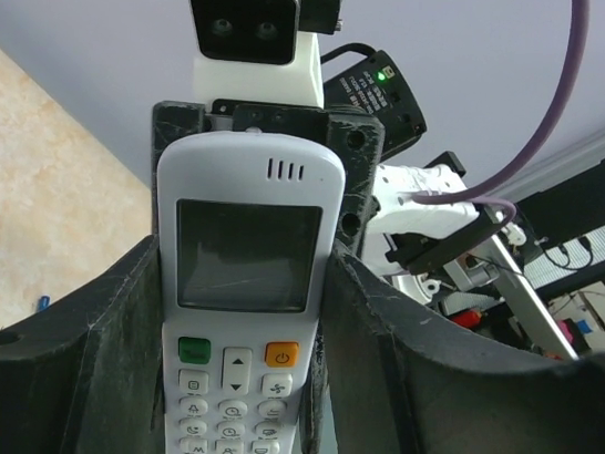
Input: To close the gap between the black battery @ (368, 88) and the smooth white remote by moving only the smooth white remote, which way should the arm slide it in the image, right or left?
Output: right
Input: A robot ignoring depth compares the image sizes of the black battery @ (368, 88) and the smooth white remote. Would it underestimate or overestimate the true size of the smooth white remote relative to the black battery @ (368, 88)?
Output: overestimate
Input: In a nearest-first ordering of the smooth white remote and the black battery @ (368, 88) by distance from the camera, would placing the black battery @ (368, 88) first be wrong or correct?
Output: wrong
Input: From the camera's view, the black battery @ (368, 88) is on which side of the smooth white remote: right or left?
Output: right
